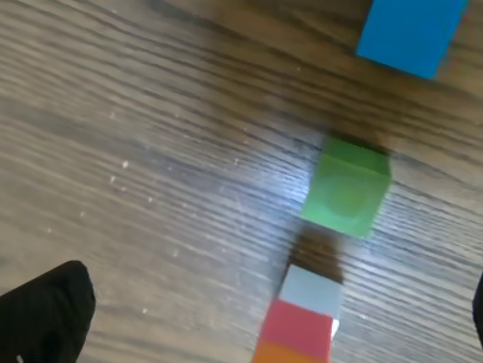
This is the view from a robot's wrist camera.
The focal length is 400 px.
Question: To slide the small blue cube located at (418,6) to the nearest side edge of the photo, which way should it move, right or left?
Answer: right

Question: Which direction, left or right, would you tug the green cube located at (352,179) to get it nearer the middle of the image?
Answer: left

